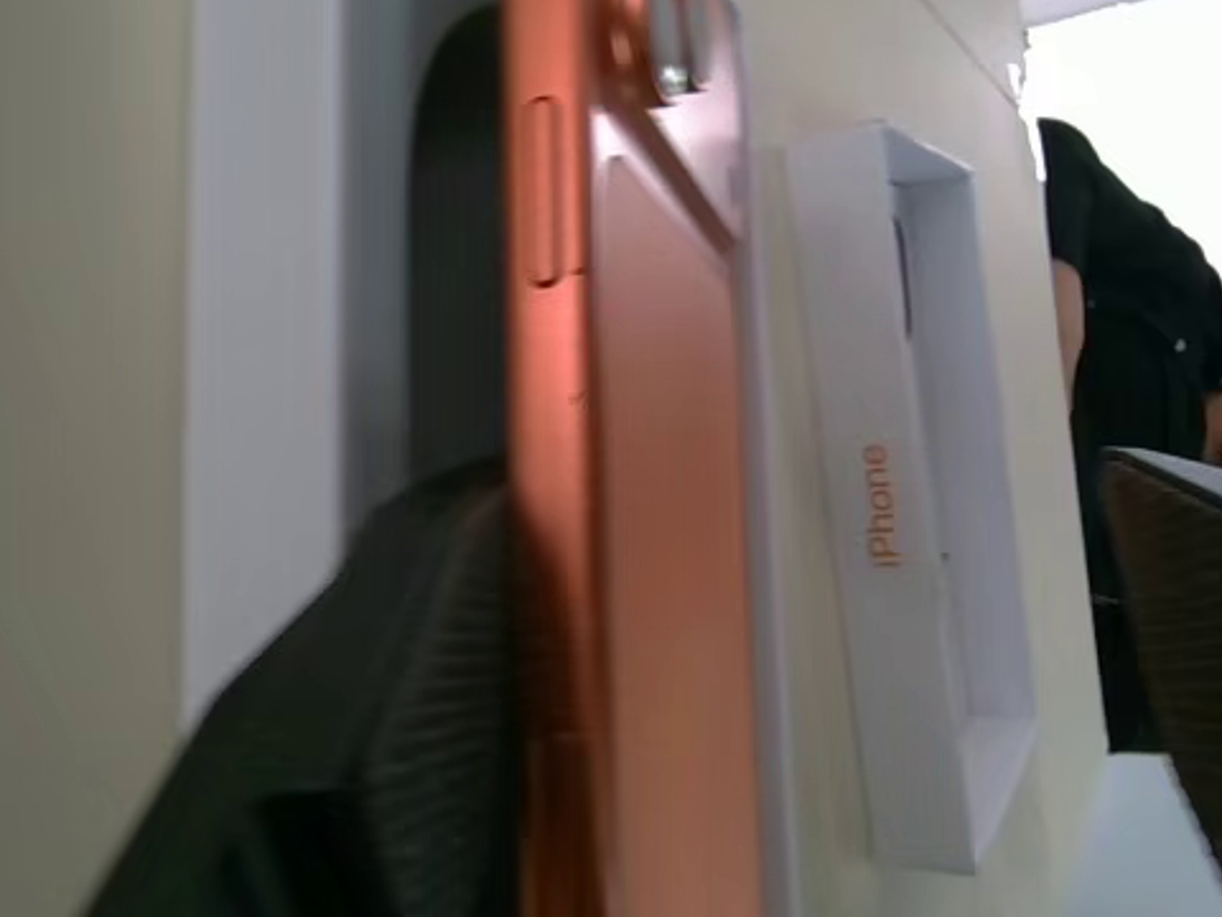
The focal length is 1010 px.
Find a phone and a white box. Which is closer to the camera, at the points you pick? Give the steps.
Phone: pixel (625, 133), depth ≈ 10.0 cm
White box: pixel (902, 357), depth ≈ 26.1 cm
Compare the depths: 10.0 < 26.1
Closer to the camera: phone
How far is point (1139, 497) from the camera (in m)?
0.096
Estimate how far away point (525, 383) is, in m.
0.082
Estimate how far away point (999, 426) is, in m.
0.344
